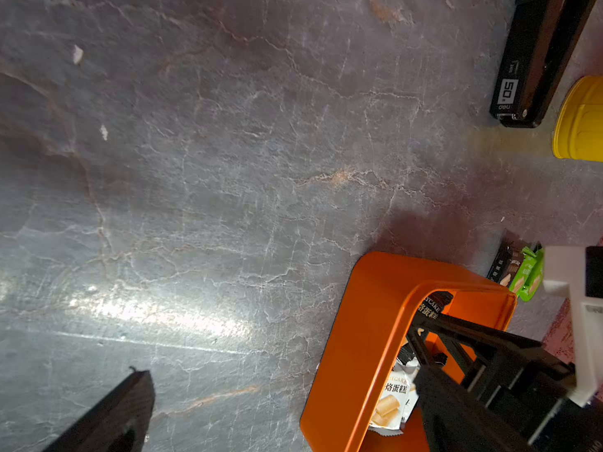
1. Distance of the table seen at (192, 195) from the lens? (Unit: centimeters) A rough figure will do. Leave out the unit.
15
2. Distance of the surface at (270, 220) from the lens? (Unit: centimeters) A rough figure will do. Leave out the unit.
18
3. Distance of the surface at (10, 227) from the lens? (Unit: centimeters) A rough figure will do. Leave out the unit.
11
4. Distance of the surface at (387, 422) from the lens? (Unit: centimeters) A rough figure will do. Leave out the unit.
28
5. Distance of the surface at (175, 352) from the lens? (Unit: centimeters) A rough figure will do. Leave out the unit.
17
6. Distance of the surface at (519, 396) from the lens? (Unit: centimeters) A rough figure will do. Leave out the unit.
18
